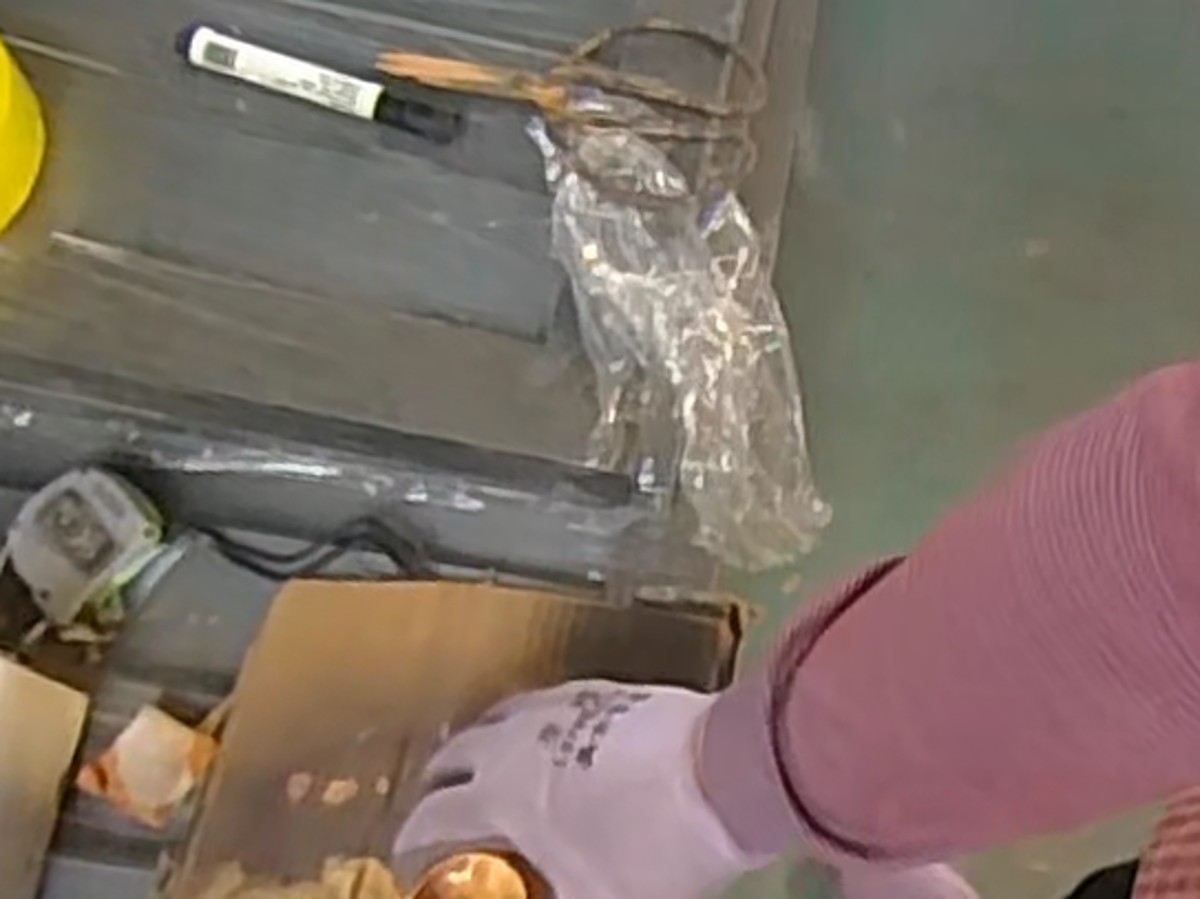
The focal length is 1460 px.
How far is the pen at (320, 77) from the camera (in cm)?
67.5
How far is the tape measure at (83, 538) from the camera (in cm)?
67.5
